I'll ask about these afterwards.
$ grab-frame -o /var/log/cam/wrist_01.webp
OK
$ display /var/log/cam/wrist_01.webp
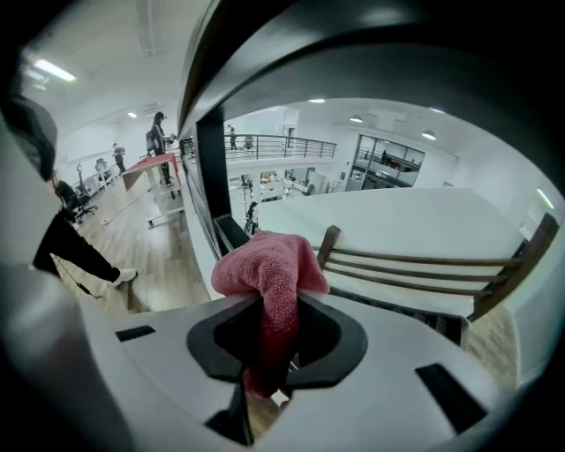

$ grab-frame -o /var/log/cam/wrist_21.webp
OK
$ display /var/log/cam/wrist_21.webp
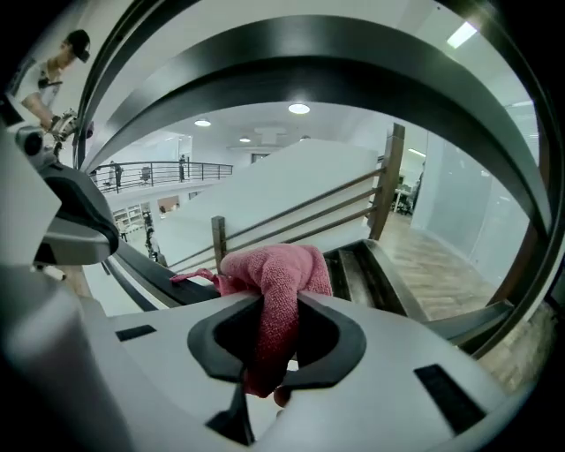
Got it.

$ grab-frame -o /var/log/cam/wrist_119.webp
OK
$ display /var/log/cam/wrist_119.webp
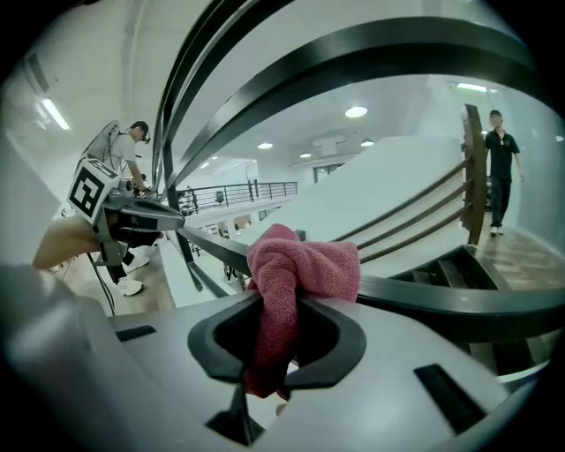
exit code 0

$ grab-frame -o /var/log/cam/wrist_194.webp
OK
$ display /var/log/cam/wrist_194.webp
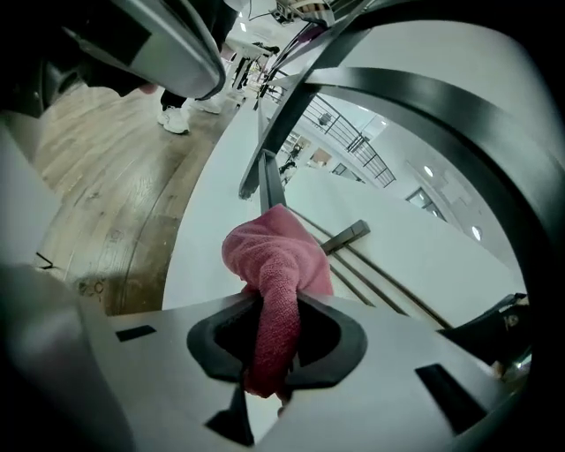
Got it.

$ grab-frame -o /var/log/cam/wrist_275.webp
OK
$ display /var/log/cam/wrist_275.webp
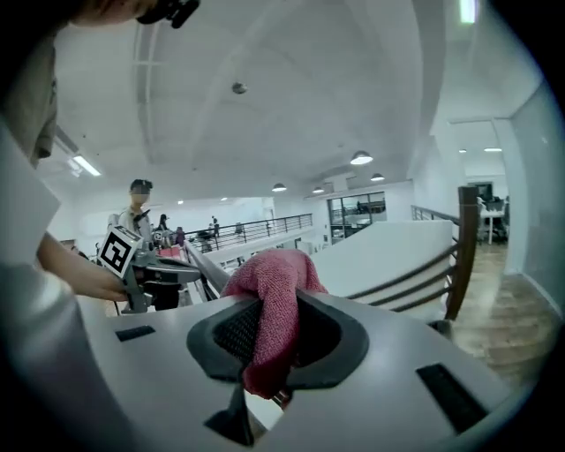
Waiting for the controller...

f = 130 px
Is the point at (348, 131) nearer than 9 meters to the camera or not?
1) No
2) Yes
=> 2
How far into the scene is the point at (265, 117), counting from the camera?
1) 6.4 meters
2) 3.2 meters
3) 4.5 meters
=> 2
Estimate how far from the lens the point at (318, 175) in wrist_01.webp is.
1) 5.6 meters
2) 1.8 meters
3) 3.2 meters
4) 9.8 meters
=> 4
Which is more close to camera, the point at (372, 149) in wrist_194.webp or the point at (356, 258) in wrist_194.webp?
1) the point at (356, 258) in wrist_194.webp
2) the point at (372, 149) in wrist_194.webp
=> 1
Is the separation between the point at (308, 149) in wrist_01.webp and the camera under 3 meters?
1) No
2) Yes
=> 1
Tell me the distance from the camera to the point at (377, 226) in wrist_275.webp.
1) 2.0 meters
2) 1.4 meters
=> 2
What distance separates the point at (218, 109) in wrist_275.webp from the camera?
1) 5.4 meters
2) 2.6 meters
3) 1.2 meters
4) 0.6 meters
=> 2
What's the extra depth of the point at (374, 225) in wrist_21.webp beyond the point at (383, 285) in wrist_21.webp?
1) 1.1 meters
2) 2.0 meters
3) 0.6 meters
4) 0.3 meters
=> 3
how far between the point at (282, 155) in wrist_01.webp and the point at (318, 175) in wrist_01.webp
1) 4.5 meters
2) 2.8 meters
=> 1
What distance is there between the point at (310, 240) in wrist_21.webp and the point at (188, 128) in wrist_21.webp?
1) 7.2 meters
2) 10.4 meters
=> 1
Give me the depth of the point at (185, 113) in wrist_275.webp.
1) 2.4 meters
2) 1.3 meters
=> 1
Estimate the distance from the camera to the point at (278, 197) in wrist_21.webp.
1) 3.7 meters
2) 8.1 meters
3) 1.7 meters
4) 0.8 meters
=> 3
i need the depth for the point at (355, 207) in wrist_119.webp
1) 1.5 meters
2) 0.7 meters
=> 1
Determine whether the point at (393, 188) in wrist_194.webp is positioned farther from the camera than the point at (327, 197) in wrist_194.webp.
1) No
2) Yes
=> 2
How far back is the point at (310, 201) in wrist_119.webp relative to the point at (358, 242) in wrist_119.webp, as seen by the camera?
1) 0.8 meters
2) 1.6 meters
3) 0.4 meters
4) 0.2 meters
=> 3
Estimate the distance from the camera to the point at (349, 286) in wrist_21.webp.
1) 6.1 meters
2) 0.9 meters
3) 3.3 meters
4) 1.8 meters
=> 2
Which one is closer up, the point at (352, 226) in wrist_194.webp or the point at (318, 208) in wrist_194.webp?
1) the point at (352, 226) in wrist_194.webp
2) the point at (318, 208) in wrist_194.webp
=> 1
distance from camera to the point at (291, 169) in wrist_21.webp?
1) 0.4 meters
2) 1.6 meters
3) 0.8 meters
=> 2
